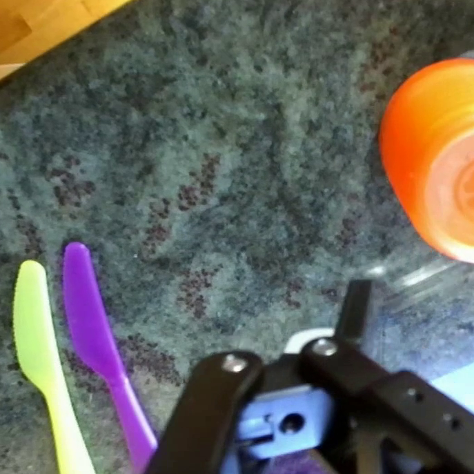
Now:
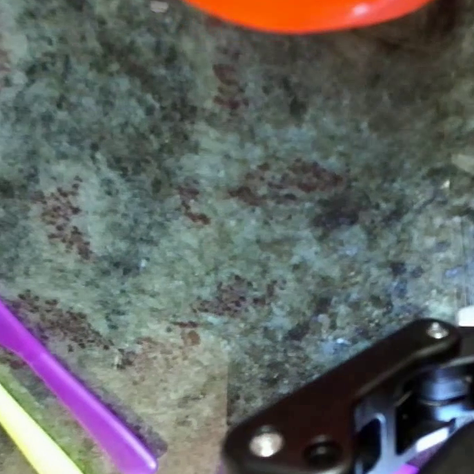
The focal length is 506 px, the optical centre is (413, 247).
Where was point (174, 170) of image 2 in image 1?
[290, 271]
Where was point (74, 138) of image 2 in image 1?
[232, 241]
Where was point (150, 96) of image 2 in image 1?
[295, 227]
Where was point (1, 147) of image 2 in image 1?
[176, 237]
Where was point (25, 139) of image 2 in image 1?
[196, 235]
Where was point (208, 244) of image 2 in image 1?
[293, 321]
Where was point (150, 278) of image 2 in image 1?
[239, 338]
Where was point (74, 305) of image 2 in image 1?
[170, 349]
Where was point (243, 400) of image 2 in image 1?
hidden
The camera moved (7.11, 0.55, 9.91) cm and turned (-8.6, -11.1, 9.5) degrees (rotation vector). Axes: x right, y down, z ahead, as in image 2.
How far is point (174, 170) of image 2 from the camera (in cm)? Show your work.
Match in image 1: (290, 271)
Lens distortion: small
Corrected for the turn = (290, 271) rotated by (8.6, 11.1, -9.5) degrees = (389, 207)
Shift in x = 389 - 174 = 215 px
Pixels from centre = 389 - 413 = -24 px
Depth = (focal length × move right - pixels from centre × move ahead) / shift = (506 × 7.11 - (-24) × 9.91) / 215 = (3597.66 - (-237.84)) / 215 = 3835.5 / 215 = 17.8 cm
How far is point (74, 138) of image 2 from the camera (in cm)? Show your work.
Match in image 1: (232, 241)
Lens distortion: small
Corrected for the turn = (232, 241) rotated by (8.6, 11.1, -9.5) degrees = (331, 188)
Shift in x = 331 - 74 = 257 px
Pixels from centre = 331 - 413 = -82 px
Depth = (focal length × move right - pixels from centre × move ahead) / shift = (506 × 7.11 - (-82) × 9.91) / 257 = (3597.66 - (-812.62)) / 257 = 4410.28 / 257 = 17.2 cm
